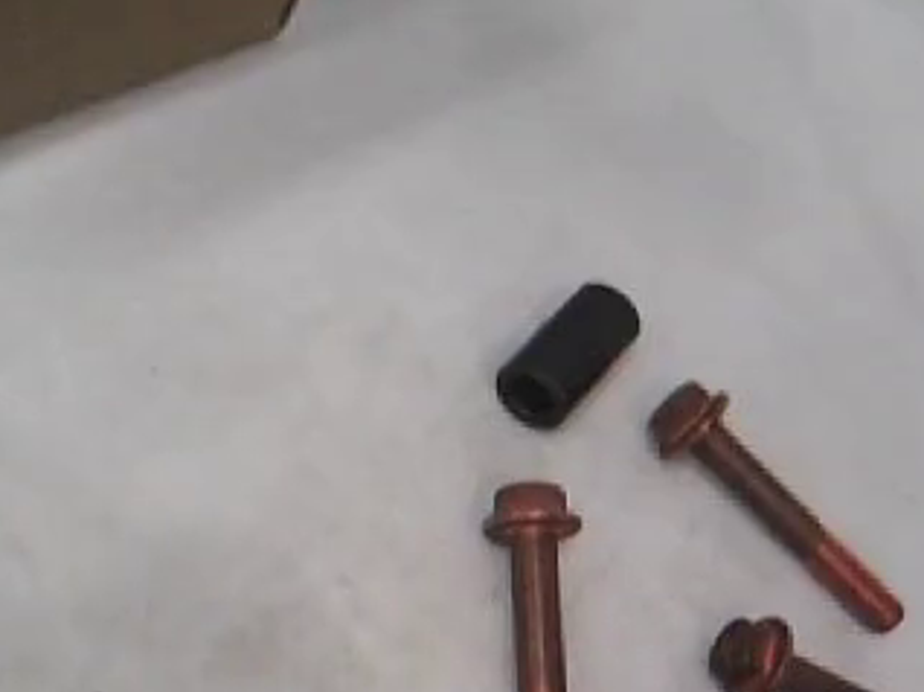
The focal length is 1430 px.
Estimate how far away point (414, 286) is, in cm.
31.5
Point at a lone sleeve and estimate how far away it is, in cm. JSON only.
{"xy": [565, 356], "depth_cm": 30.7}
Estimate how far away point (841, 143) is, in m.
0.391
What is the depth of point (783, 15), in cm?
40.0
